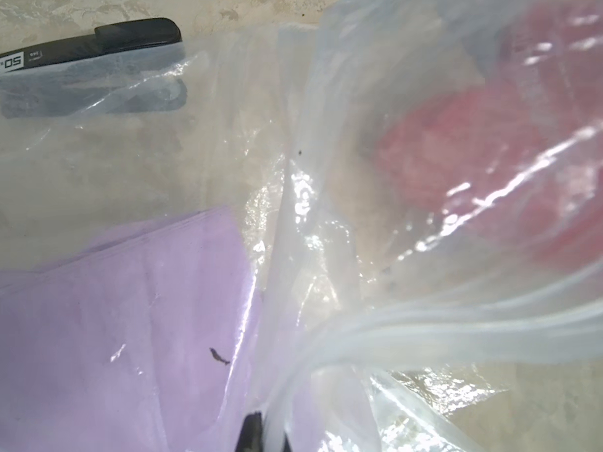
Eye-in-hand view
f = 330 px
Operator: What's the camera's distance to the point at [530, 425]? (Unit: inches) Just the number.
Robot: 13.7
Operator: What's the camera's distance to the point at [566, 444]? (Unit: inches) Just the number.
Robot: 14.1
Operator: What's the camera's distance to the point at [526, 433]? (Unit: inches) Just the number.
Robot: 13.5
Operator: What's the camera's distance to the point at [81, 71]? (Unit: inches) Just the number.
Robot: 10.7
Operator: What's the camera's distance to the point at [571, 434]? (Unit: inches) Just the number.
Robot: 14.4
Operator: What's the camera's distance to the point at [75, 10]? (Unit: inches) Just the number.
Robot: 12.5
